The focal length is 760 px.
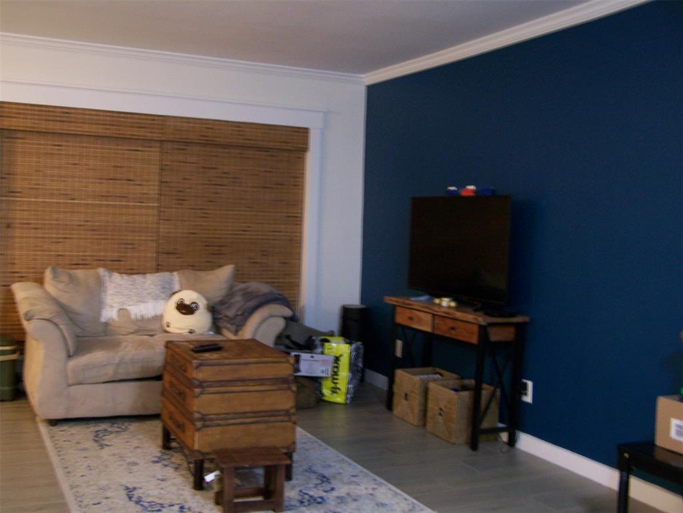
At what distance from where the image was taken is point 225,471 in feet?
11.0

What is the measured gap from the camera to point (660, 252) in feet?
12.4

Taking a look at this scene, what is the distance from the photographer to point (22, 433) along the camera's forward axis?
4.48 m

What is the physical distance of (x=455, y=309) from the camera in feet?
15.6

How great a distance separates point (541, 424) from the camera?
4508 mm

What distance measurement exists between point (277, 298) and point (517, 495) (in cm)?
227

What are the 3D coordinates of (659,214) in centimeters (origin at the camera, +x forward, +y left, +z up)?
(381, -160, 21)

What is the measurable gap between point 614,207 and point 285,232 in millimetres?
3068

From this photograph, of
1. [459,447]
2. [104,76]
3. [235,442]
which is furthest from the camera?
[104,76]

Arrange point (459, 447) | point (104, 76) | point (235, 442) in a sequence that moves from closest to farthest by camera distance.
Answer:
point (235, 442) < point (459, 447) < point (104, 76)

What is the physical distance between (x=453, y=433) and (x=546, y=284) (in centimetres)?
107

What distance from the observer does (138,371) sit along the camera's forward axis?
4.80m

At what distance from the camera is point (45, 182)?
18.4 feet

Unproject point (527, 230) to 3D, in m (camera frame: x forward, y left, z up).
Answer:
(4.66, -1.14, 0.16)

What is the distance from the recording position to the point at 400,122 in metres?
6.10

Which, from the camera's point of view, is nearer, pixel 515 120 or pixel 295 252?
pixel 515 120

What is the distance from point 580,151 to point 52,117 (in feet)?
12.2

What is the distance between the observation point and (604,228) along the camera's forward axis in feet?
13.5

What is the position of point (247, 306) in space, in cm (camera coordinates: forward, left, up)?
(536, 66, -35)

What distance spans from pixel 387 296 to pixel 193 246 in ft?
5.32

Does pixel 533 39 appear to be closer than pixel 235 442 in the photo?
No

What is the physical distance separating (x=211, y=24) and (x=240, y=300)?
1.91m

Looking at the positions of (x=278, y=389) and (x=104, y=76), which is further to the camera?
(x=104, y=76)
